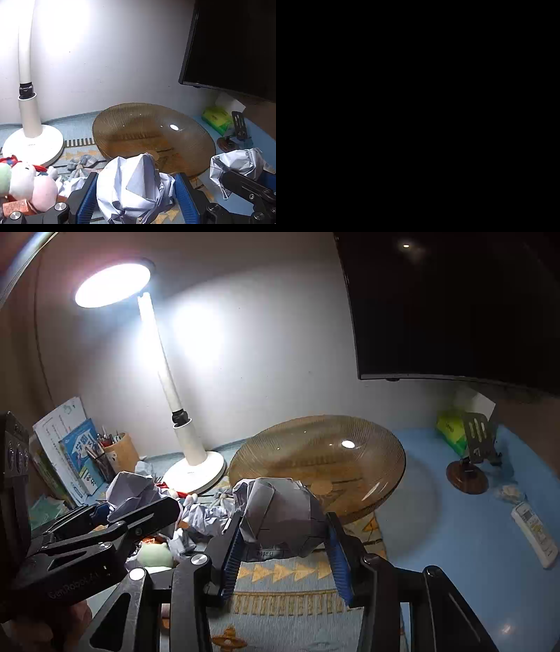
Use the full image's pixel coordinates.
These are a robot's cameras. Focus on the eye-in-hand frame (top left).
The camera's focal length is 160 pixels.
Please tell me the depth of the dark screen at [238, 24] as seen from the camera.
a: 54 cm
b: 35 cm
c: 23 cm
b
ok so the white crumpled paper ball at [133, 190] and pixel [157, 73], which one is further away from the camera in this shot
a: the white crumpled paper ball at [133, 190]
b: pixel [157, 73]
b
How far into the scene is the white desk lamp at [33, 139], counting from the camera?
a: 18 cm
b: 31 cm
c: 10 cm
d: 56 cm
b
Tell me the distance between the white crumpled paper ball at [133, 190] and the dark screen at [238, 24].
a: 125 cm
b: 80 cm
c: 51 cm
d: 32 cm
c
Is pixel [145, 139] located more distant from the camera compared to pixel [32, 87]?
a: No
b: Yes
b
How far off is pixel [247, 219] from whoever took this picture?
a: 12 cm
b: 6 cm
b
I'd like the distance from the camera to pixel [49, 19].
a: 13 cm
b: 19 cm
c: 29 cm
c
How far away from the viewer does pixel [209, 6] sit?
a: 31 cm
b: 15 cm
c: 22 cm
a
